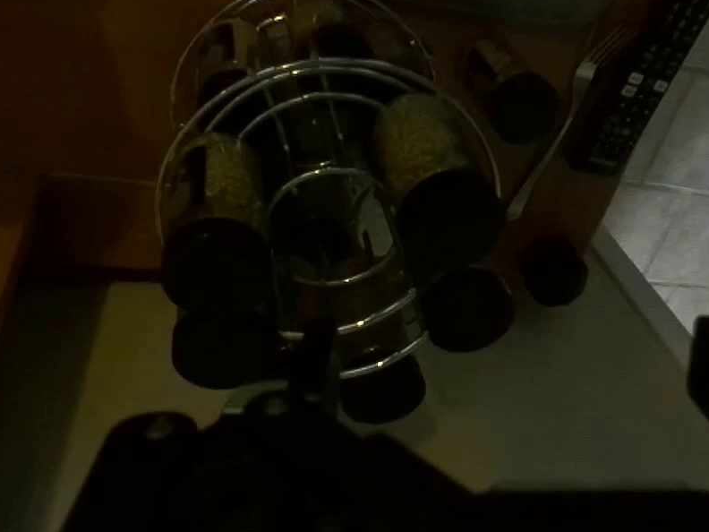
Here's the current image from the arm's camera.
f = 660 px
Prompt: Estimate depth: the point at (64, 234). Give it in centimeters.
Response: Its depth is about 51.5 centimeters.

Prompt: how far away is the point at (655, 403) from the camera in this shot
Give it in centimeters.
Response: It's 54.7 centimeters away.

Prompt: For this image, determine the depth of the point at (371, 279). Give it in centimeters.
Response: 33.3 centimeters from the camera.

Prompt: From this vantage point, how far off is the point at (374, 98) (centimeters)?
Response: It's roughly 31.9 centimeters from the lens.

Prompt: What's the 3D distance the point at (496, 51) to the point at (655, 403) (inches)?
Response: 12.9 inches or so.

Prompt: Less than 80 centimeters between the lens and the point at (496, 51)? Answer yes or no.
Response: yes

